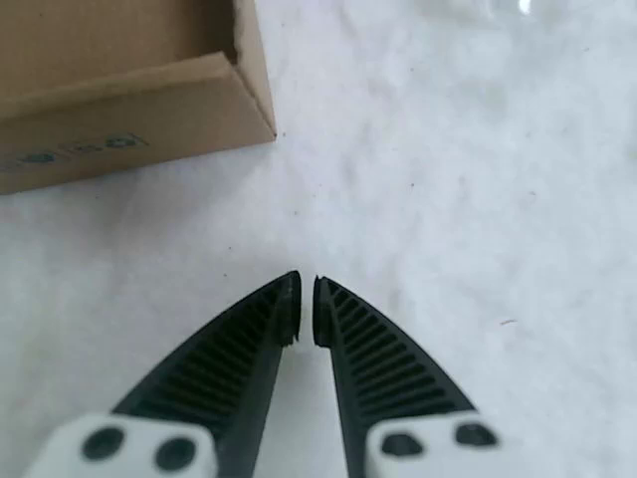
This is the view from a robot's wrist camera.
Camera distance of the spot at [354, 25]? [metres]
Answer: approx. 0.168 metres
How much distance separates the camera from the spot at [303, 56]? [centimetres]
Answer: approx. 16.9 centimetres
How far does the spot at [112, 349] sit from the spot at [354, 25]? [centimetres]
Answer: approx. 15.0 centimetres
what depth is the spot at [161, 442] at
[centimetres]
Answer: approx. 7.2 centimetres
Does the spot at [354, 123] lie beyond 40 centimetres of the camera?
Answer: no
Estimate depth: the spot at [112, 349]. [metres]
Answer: approx. 0.166 metres
